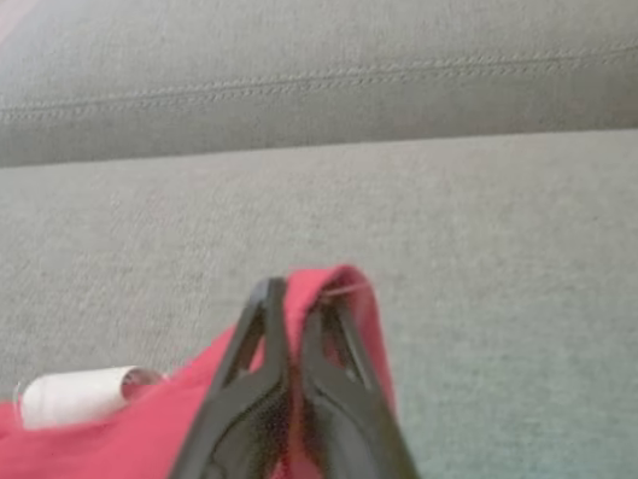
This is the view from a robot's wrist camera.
1. For this image, determine the depth of the point at (613, 182).
22.1 centimetres
2. what depth is the point at (290, 159) at
27.0 centimetres
3. From where the camera is, is the point at (481, 85) the more distant one compared to the point at (618, 319)?
yes
